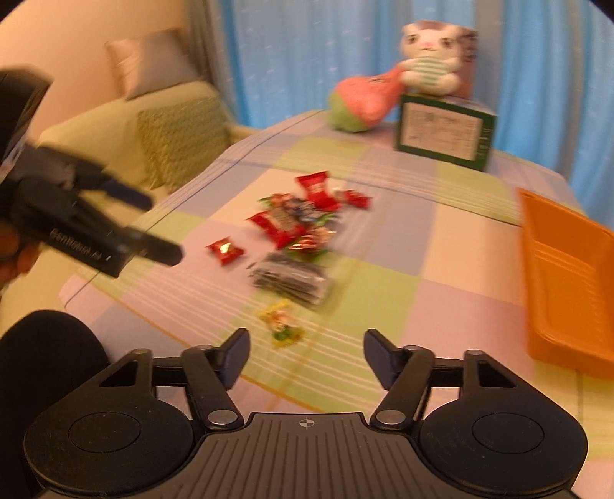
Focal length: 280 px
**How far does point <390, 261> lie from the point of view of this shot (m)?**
approximately 0.318 metres

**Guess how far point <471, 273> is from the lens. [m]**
approximately 0.298 metres

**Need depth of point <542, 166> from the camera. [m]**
approximately 0.557 metres

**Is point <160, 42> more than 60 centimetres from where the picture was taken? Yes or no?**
yes

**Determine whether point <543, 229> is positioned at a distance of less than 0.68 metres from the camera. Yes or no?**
yes

